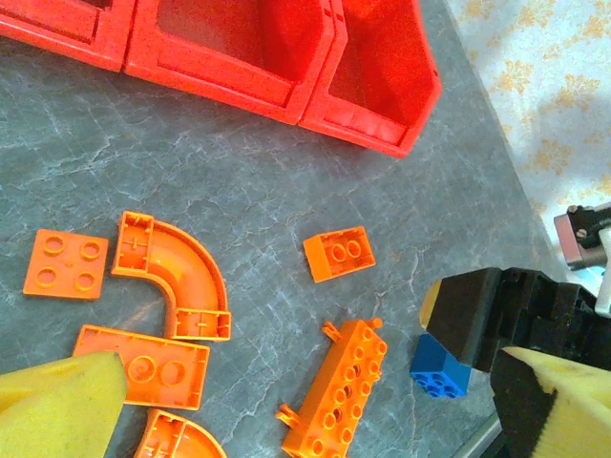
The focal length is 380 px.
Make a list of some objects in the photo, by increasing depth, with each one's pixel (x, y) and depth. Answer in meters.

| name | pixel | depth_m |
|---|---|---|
| orange curved track piece | [166, 435] | 0.179 |
| orange toy brick | [71, 265] | 0.181 |
| orange toy brick | [160, 372] | 0.188 |
| red plastic bin | [95, 32] | 0.194 |
| orange curved track piece | [191, 281] | 0.211 |
| orange toy brick | [326, 424] | 0.227 |
| orange toy brick | [331, 255] | 0.267 |
| red plastic bin | [263, 57] | 0.313 |
| red plastic bin | [378, 86] | 0.370 |

